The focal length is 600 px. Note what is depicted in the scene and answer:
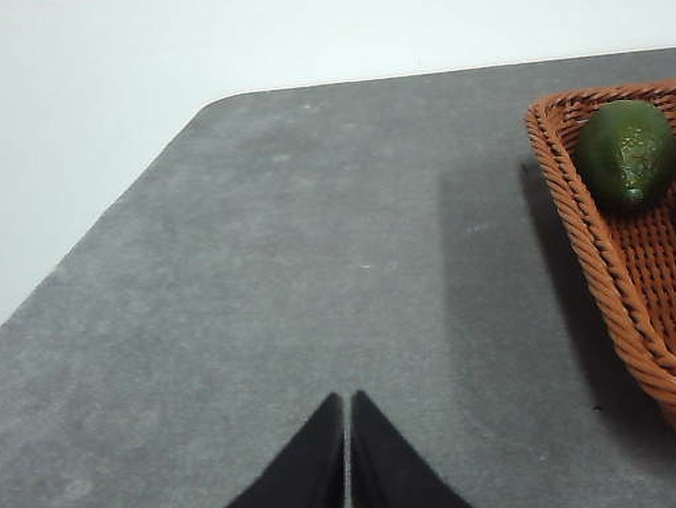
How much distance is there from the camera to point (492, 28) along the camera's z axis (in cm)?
66.0

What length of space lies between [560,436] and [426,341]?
3.27 inches

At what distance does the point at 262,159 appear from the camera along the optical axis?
54.8 centimetres

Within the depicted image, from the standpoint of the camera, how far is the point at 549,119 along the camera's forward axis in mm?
387

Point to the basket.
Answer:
[654, 307]

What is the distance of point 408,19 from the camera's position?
0.664 metres

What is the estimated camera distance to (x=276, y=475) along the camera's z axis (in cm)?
8.8

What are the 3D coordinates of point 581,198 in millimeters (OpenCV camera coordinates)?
(121, -28, 296)

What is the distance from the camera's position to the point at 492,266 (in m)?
0.356

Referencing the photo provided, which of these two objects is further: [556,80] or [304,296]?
[556,80]

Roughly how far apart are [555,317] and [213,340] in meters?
0.184

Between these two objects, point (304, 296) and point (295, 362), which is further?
point (304, 296)

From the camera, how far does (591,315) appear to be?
306mm

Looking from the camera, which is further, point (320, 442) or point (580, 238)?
point (580, 238)

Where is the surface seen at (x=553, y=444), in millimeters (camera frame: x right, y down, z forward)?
(88, 78, 244)

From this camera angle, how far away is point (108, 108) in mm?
761

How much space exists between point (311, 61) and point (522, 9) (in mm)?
239

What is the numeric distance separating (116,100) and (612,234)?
0.622 meters
